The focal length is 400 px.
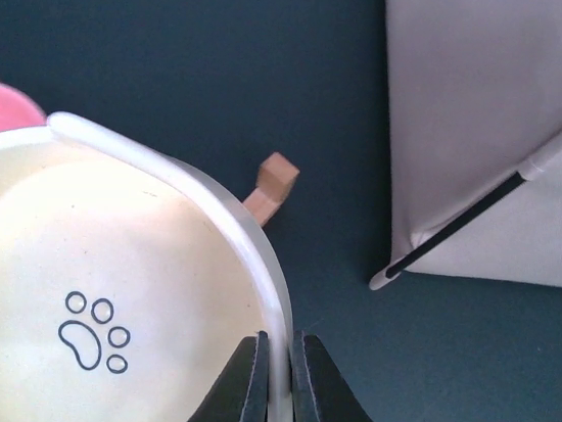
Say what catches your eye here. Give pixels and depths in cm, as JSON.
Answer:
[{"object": "cream pet bowl", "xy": [102, 308], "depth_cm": 12.6}]

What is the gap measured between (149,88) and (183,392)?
0.887ft

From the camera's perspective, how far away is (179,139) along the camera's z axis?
31.6 centimetres

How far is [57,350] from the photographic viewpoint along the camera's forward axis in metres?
0.126

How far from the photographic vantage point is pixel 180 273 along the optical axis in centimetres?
12.3

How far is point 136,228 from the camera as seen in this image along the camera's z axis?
4.83 inches

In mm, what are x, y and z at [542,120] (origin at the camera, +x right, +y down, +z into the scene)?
(111, -39, 171)

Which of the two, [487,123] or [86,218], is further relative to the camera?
[487,123]

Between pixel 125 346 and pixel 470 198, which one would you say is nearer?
pixel 125 346

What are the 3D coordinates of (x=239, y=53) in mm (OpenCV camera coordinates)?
(-36, -136, 348)

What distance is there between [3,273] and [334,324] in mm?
207

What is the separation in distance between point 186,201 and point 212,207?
31mm

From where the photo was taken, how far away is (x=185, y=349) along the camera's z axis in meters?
0.125

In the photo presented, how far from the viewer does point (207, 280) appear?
0.122 meters

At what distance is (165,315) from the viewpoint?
4.91 inches

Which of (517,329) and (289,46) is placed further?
(289,46)

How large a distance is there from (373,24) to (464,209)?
0.235 meters

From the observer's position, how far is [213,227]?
0.119 metres
